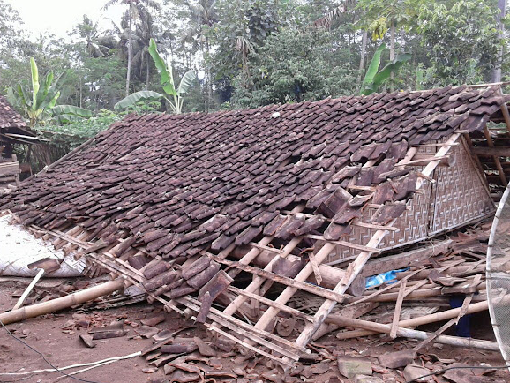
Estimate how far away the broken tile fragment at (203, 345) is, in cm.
475.8
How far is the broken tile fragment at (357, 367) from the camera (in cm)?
431.6
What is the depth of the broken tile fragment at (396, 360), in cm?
440.8
